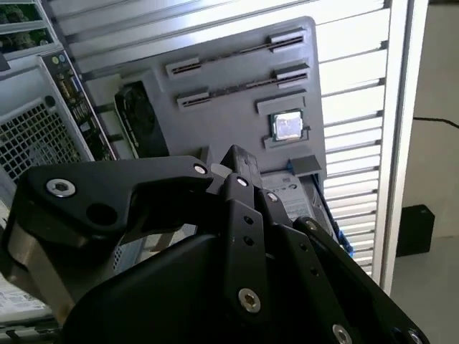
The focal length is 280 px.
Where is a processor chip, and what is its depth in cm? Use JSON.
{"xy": [287, 123], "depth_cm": 33.2}
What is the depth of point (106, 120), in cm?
34.9
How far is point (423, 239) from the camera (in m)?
1.459
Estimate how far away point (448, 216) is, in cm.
144.3
